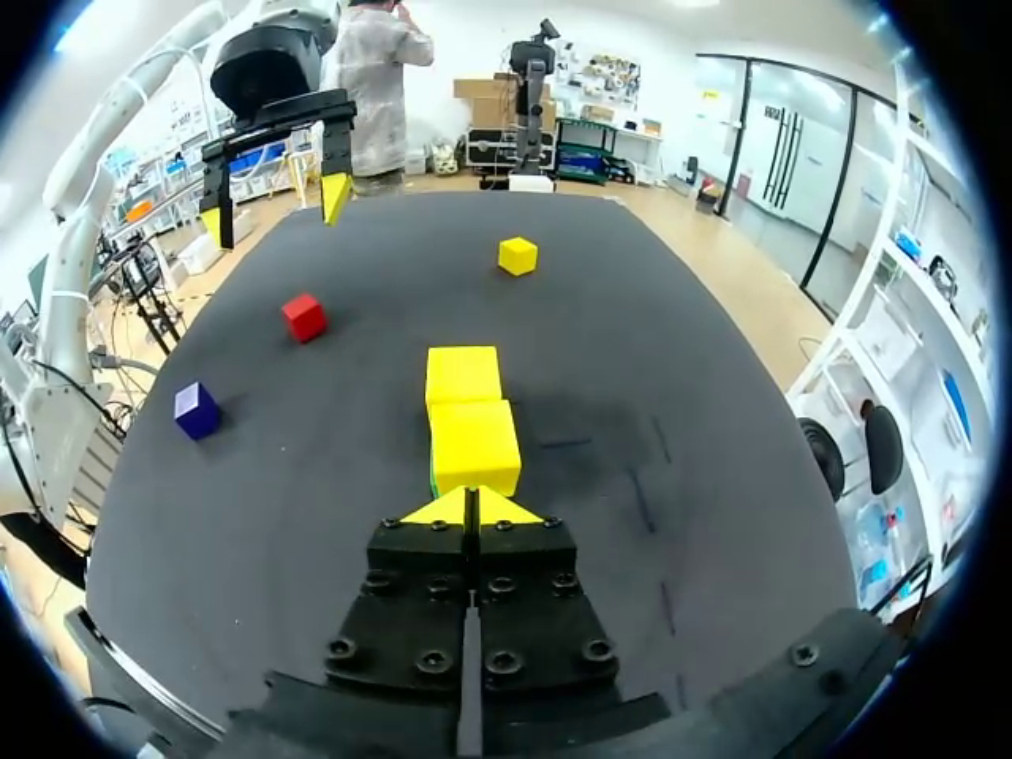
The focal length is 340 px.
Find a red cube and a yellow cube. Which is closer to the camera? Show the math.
Red cube: pixel (307, 320), depth ≈ 27.3 cm
Yellow cube: pixel (476, 451), depth ≈ 10.9 cm
Comparison: 10.9 < 27.3
Closer to the camera: yellow cube
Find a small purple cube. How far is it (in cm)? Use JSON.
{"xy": [201, 422], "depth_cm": 19.5}
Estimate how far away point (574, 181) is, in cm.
333.7
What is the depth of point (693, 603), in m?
0.133
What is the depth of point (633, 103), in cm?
297.0
